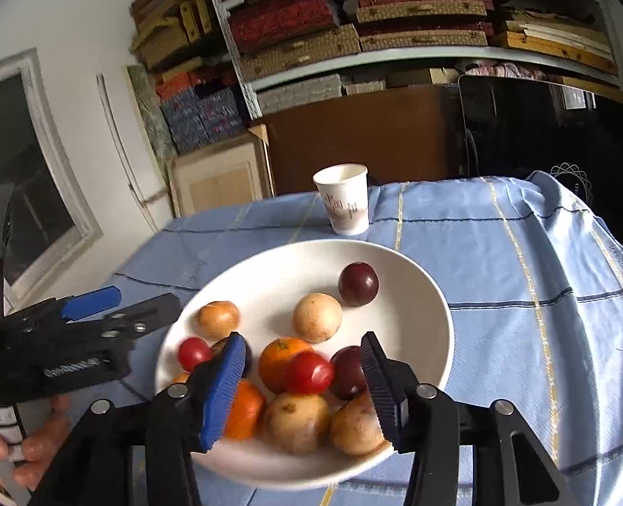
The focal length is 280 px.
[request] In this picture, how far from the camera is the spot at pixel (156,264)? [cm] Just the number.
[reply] 46.8
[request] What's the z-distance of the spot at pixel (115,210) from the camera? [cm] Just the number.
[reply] 117.5
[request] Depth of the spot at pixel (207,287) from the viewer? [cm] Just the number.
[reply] 29.5
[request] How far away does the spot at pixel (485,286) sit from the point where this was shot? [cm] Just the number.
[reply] 24.3
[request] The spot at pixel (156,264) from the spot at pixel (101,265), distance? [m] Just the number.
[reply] 0.982
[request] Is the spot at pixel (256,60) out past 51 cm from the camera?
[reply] Yes.
